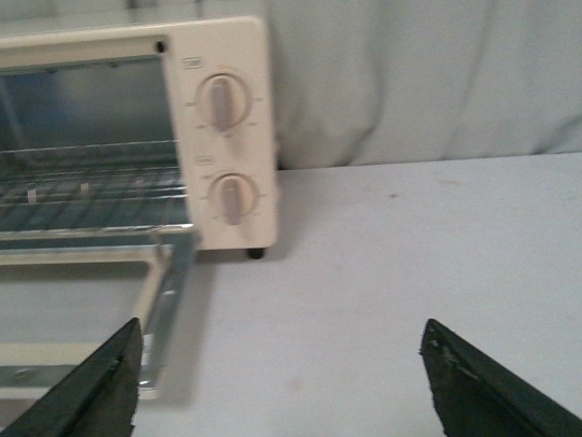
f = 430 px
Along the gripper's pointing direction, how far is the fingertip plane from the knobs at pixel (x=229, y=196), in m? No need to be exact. Around 0.22 meters to go.
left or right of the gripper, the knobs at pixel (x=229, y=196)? Left, I think.
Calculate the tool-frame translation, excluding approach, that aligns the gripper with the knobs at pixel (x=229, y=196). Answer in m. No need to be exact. Move 0.02 meters to the left and 0.07 meters down.
